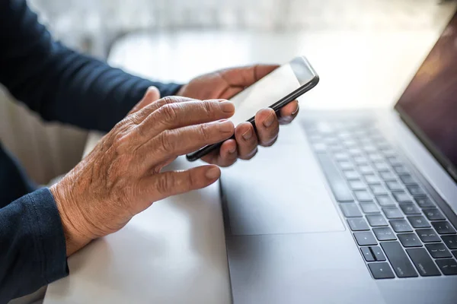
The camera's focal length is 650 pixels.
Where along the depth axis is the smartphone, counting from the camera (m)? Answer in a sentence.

That's 0.583 m.

